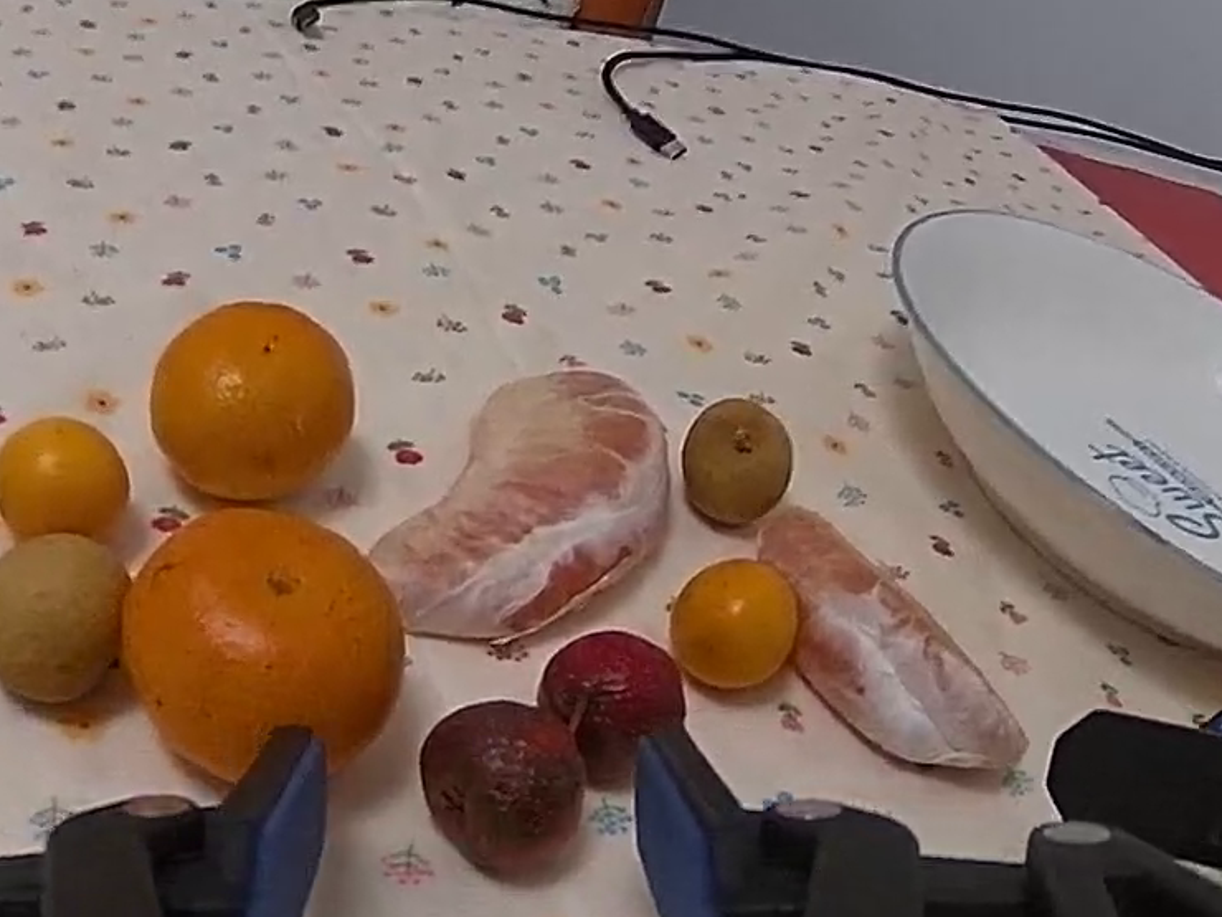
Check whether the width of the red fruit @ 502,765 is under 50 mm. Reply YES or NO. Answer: YES
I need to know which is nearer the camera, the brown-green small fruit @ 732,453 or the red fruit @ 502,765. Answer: the red fruit
